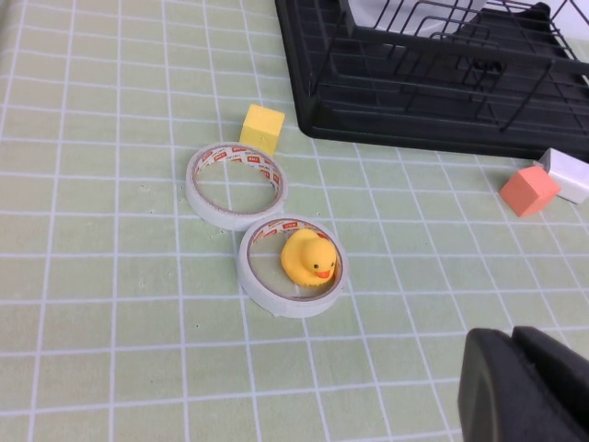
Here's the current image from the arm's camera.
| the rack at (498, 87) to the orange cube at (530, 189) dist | 0.213 m |
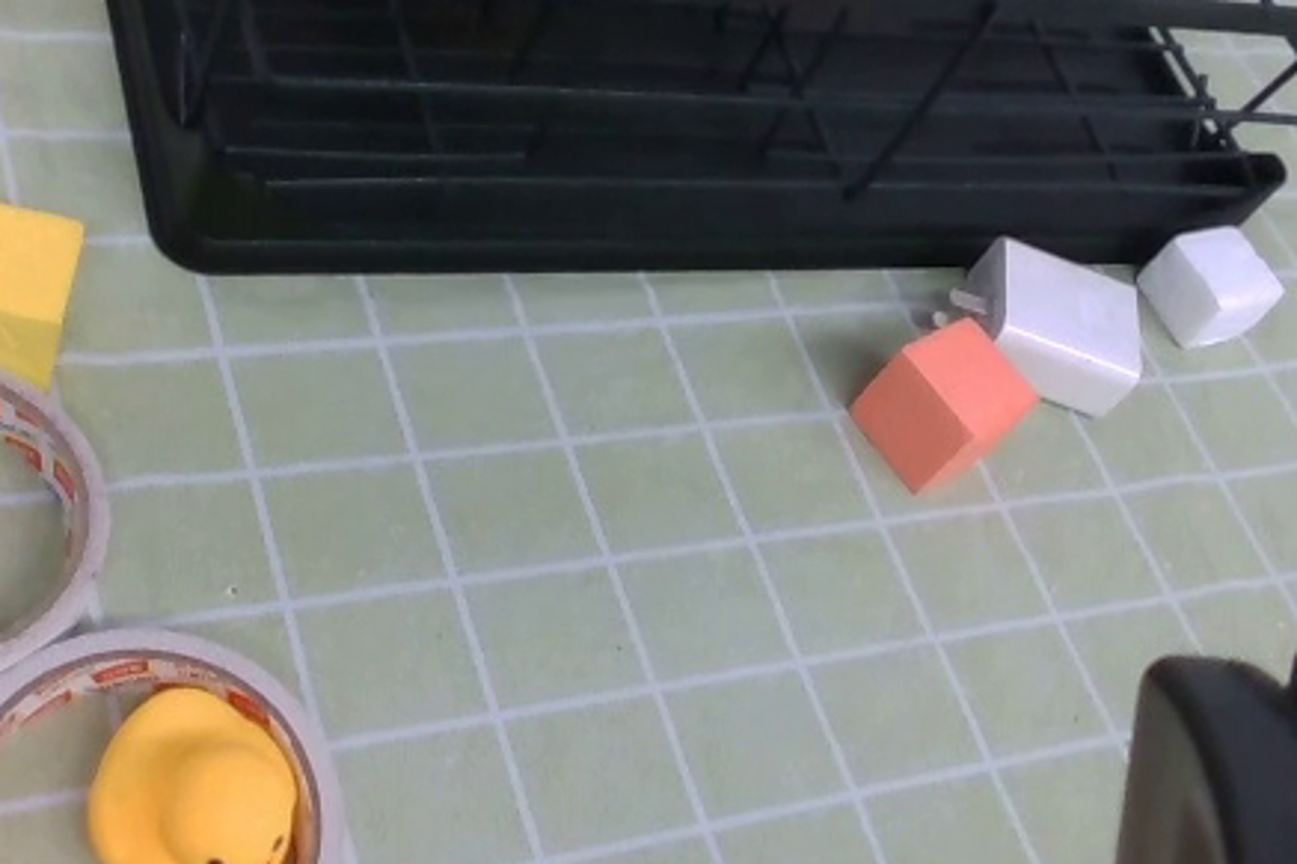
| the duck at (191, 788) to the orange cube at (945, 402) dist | 0.265 m |
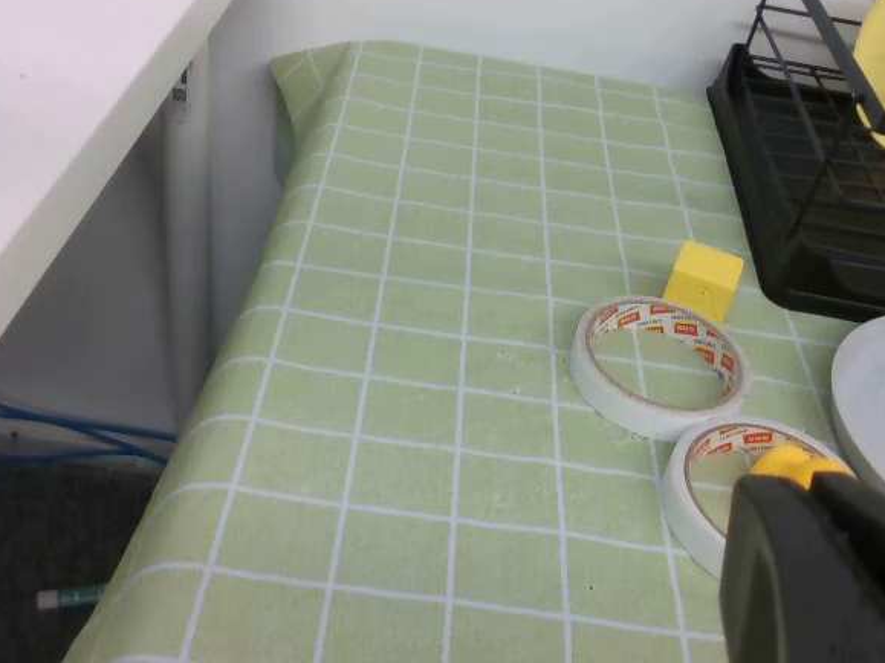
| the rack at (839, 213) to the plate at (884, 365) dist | 0.123 m |
